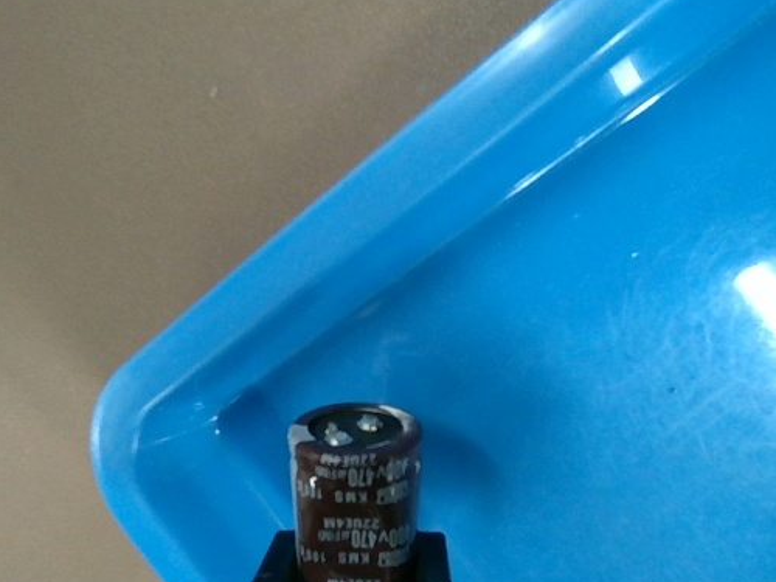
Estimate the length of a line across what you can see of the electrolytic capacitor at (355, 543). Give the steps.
Physical size ≈ 2.7 cm
Edges: (295, 543), (413, 543)
Size in pixels = 413 − 295 = 118 px
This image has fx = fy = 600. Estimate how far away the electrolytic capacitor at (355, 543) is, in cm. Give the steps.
Depth = focal length × physical size / size in pixels = 600 × 2.7 / 118 = 13.7 cm
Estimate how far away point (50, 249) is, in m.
0.189
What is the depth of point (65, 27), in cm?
16.7
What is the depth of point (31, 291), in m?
0.196
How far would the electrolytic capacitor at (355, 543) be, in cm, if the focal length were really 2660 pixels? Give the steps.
Depth = focal length × physical size / size in pixels = 2660 × 2.7 / 118 = 60.9 cm
